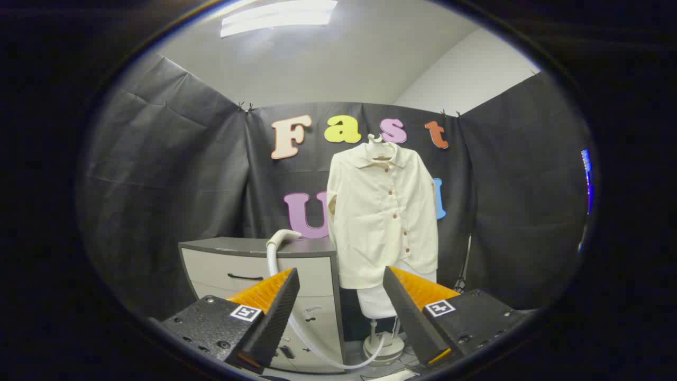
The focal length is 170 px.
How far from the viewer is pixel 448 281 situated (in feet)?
3.18

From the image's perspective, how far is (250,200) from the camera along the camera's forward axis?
85.1 centimetres

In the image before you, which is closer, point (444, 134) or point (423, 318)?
point (423, 318)

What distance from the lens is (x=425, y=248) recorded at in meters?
0.57

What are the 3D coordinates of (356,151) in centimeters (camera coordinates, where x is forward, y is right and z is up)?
(65.2, 5.3, 20.5)

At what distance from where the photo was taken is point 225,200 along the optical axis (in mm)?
731

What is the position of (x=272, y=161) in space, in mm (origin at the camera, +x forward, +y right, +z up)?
(931, -410, 238)

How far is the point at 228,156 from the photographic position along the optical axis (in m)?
0.79

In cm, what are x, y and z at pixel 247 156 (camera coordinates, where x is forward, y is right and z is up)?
(89.2, -56.2, 27.9)

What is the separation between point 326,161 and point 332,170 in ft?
1.19

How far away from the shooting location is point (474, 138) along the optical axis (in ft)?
3.07

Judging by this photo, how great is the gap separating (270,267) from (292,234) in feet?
0.78

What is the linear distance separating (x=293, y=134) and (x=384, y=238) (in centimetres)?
83.9

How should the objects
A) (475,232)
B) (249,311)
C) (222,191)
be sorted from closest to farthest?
(249,311)
(222,191)
(475,232)

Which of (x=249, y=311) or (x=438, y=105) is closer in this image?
(x=249, y=311)

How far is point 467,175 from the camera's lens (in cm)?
98.6

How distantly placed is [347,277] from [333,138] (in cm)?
84.1

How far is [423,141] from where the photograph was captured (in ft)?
3.37

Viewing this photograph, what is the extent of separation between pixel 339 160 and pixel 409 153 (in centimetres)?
30.0

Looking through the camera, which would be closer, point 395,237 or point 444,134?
point 395,237

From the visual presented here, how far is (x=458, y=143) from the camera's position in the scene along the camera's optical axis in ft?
3.38

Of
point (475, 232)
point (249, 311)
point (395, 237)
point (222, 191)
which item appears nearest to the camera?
point (249, 311)

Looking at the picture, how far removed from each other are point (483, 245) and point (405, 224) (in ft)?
2.78
